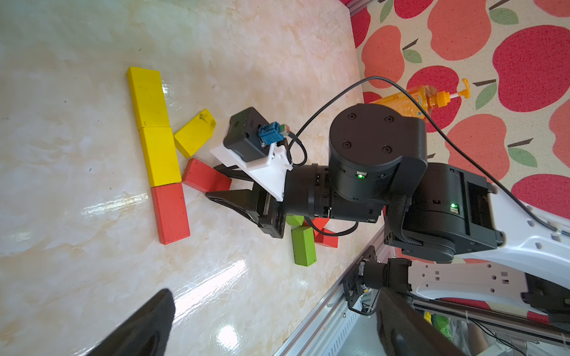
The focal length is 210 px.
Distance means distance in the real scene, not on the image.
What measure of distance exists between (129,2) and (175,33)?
5.1 centimetres

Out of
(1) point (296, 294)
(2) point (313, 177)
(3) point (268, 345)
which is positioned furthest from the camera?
(1) point (296, 294)

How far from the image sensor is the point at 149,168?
8.79 inches

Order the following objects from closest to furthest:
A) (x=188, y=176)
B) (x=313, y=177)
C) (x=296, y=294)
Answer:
(x=313, y=177)
(x=188, y=176)
(x=296, y=294)

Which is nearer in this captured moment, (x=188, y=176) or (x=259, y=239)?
(x=188, y=176)

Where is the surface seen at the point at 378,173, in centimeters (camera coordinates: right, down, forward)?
(6.9, -0.3, 16.2)

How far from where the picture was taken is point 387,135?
0.555 ft

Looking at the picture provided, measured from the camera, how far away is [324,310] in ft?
1.473

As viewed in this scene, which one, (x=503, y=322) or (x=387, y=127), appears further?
(x=503, y=322)

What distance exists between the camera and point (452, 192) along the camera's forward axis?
201 mm

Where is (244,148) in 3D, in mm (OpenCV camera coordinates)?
(-36, -24, 186)

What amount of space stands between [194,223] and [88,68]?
18.4cm

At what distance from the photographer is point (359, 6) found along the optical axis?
29.70 inches

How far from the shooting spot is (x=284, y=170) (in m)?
0.230

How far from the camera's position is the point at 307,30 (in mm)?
510

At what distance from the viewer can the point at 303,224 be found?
1.302 feet

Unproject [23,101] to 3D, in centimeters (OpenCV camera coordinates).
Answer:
(-21.6, -5.9, 16.9)

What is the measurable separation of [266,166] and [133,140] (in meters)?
0.151

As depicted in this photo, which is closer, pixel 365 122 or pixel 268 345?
pixel 365 122

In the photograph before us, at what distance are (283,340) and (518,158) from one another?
76.1cm

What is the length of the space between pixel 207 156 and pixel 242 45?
0.193m

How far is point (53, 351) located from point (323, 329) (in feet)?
1.351

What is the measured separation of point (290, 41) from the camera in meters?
0.452
